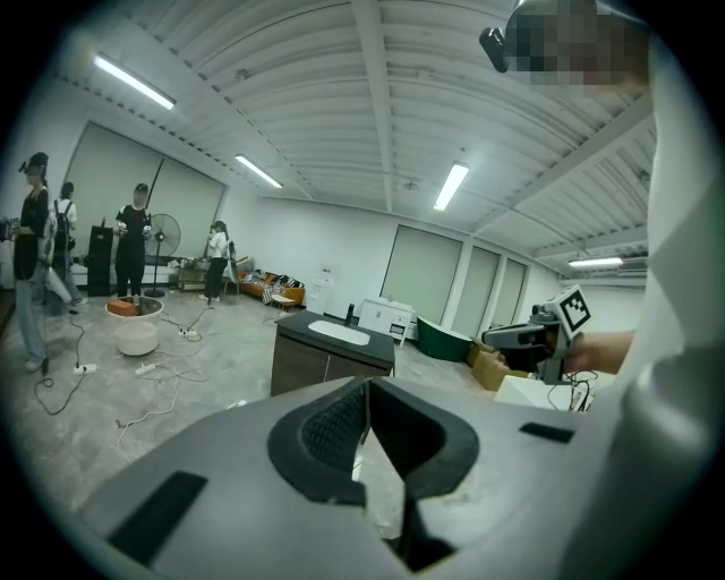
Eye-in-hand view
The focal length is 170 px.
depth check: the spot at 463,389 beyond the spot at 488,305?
No
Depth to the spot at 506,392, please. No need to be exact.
Around 1.3 m
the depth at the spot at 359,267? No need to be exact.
Around 3.9 m
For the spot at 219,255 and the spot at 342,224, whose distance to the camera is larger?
The spot at 342,224
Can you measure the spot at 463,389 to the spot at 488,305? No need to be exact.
Around 2.3 m
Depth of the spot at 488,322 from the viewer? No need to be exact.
Around 3.4 m
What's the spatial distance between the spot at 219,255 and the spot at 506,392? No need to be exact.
Around 4.8 m
